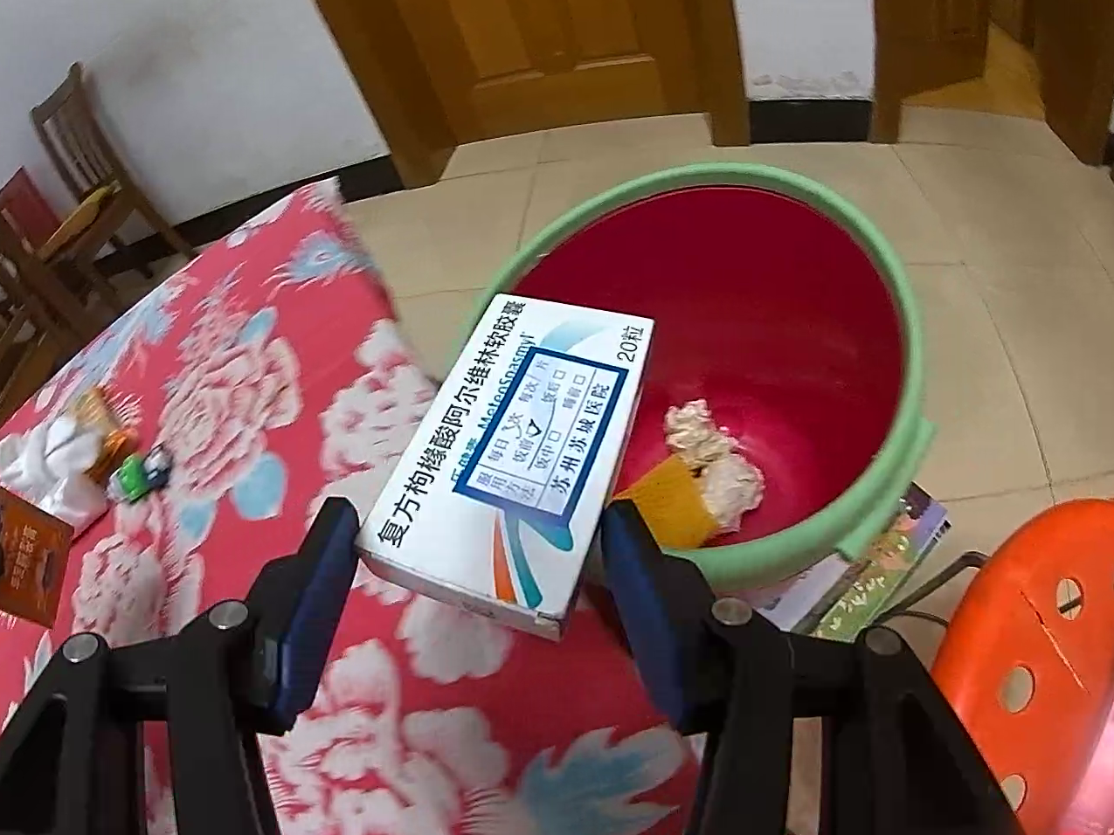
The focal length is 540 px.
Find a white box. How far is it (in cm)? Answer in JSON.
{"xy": [484, 521], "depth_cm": 11.2}
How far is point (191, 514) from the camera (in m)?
0.24
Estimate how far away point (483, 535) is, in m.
0.11
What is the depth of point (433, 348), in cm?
108.6
